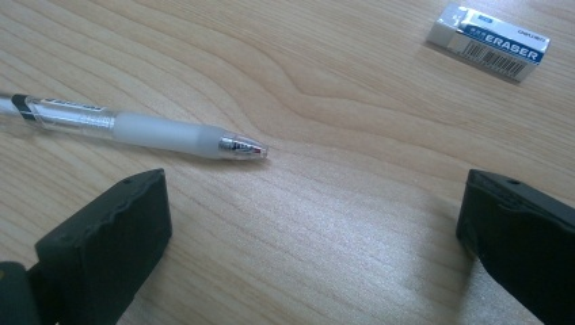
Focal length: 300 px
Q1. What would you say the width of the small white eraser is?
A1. 2.0 cm

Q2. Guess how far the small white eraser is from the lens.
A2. 12.0 cm

